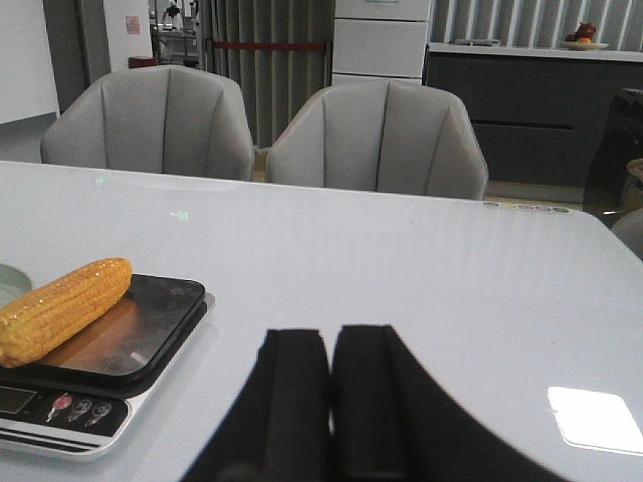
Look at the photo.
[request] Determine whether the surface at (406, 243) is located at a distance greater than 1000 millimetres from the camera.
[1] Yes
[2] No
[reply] 2
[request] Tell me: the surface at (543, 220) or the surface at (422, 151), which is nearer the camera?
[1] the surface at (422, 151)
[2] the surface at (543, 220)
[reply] 2
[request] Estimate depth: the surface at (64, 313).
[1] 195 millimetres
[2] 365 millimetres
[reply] 2
